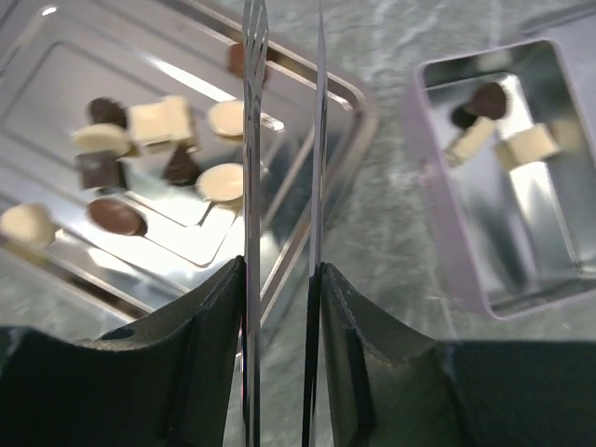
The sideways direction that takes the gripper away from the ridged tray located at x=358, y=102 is left.
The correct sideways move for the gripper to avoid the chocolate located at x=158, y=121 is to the right.
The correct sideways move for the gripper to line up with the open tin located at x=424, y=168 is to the right.
